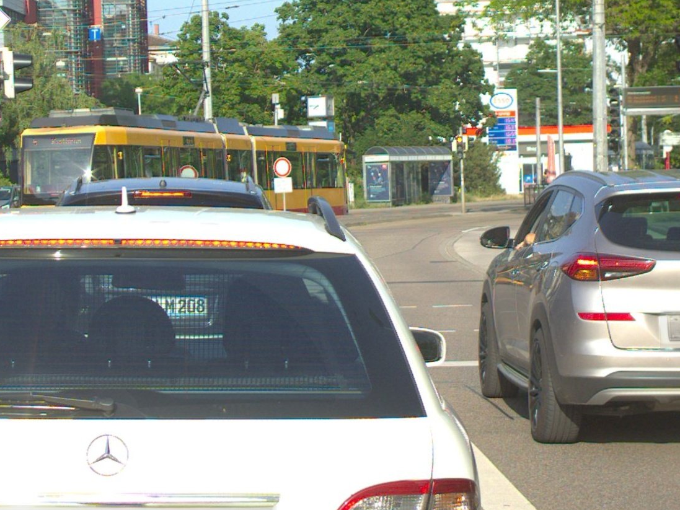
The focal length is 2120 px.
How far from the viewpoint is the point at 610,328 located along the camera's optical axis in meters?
12.2

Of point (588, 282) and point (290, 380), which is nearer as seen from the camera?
point (290, 380)

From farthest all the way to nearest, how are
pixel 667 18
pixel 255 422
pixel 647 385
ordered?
pixel 667 18 → pixel 647 385 → pixel 255 422

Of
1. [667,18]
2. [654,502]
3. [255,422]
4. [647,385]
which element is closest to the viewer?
[255,422]

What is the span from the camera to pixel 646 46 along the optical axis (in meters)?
76.4

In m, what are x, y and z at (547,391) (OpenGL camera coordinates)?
(1.27, -0.83, -13.07)

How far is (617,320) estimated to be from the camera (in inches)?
473

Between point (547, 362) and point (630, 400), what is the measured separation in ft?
3.84

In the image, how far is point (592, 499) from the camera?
423 inches

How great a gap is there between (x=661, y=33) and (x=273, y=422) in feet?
231

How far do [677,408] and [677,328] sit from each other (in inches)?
19.2

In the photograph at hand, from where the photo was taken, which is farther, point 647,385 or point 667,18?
point 667,18

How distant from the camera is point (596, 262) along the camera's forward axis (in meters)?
12.1

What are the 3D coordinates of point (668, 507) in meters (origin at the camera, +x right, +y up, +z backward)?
(1.60, -1.22, -10.45)

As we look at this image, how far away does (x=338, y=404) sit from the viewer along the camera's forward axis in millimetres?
4577

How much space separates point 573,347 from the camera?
12096mm

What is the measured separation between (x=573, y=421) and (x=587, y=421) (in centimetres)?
8

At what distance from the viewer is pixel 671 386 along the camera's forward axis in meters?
11.9

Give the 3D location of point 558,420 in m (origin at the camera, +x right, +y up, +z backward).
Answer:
(1.27, -0.96, -12.48)

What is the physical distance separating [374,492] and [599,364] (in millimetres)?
7714

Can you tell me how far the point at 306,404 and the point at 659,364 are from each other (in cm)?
765

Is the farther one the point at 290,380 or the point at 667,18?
the point at 667,18

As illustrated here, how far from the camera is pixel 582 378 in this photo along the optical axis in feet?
39.8
